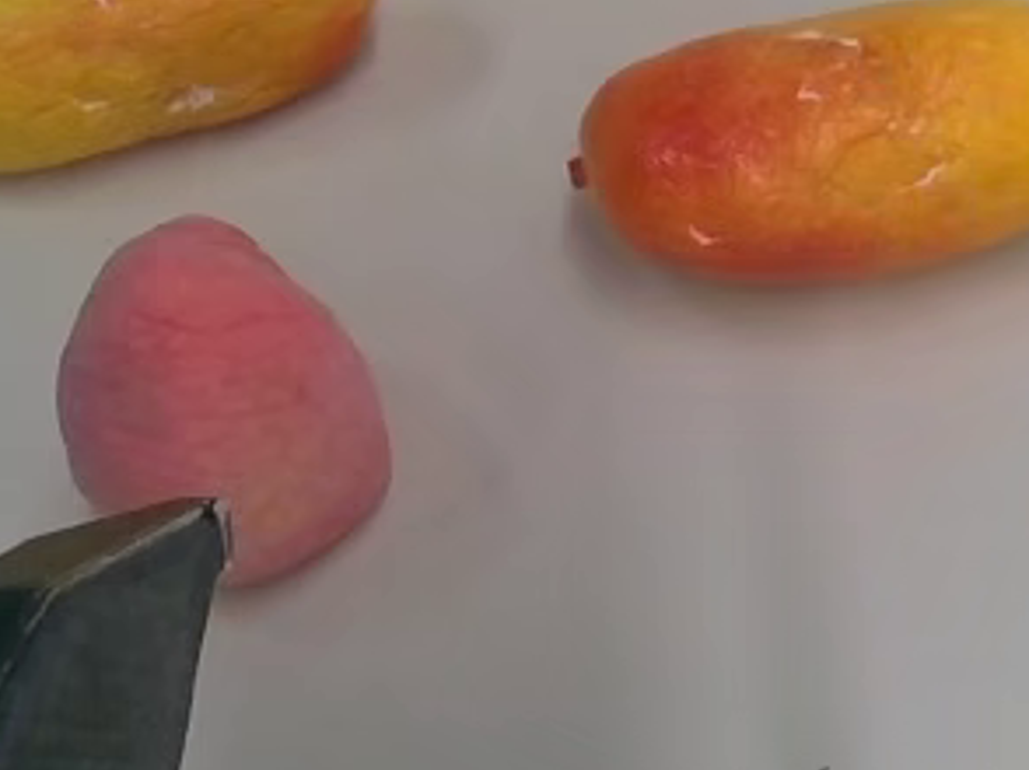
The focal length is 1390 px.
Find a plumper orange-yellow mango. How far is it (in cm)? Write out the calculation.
Pixel: (873, 131)
Edges: (849, 13), (896, 271)
Size in the image = √((896 - 849)² + (271 - 13)²) = 262 px
Real size ≈ 5.1 cm
Depth = focal length × real size / size in the image = 1390 × 5.1 / 262 = 27.1 cm
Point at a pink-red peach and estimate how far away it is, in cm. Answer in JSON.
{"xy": [225, 393], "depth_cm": 23.6}
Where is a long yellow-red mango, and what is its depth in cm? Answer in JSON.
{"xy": [145, 36], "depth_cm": 29.8}
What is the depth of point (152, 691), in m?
0.086
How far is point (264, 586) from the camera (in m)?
0.264
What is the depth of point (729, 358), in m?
0.280
